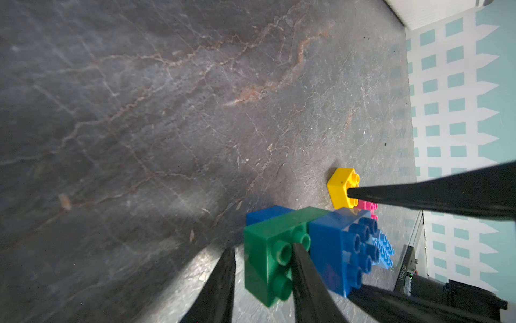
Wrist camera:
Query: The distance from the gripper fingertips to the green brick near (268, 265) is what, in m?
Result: about 0.011 m
